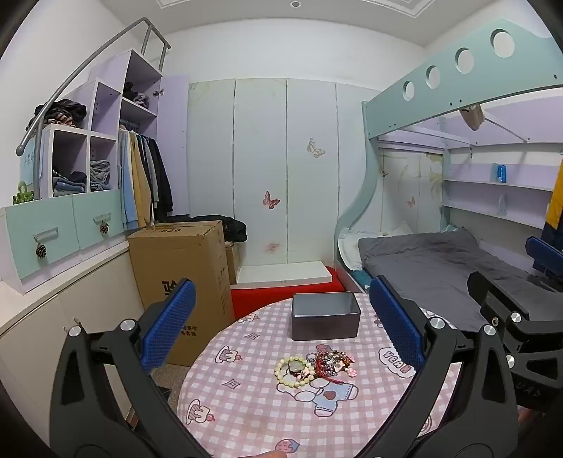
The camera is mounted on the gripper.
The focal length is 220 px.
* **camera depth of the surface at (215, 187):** 1.53 meters
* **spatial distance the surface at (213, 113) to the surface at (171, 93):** 0.39 meters
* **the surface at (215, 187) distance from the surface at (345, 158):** 0.99 meters
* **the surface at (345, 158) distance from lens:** 1.57 meters
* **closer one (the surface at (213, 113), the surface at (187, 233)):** the surface at (187, 233)
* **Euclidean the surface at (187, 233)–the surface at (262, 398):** 0.77 meters
